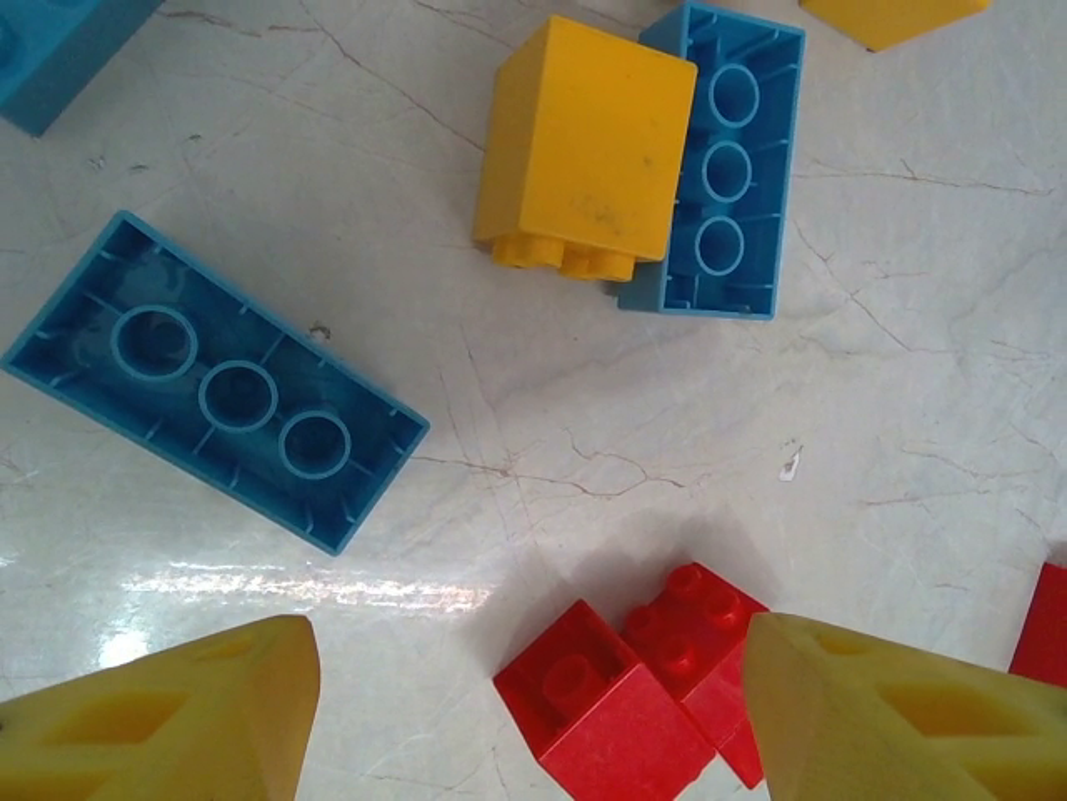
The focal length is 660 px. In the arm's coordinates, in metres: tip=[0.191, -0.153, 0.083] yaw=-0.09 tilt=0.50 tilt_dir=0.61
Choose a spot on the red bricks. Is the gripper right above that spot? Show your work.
Red bricks: at (642, 703)
Going straight down, the gripper lands at: (417, 515)
Offset right in the image ~ 0.042 m
Offset up in the image ~ -0.040 m
Image right, in the arm's axes = (cos(yaw), sin(yaw)) = (cos(-0.09), sin(-0.09)) = (0.996, -0.090)
Image up, in the arm's axes = (-sin(yaw), cos(yaw)) = (0.090, 0.996)
Move = offset right * image right + offset up * image up = 0.042 * (0.996, -0.090) + (-0.040) * (0.090, 0.996) = (0.038, -0.044) m
New position = tip + move = (0.191, -0.153) + (0.038, -0.044) = (0.229, -0.197) m
Length of the move = sqrt(0.038**2 + (-0.044)**2) = 0.058 m
Lined up (within 0.02 m)? 0.058 >= 0.02, so no
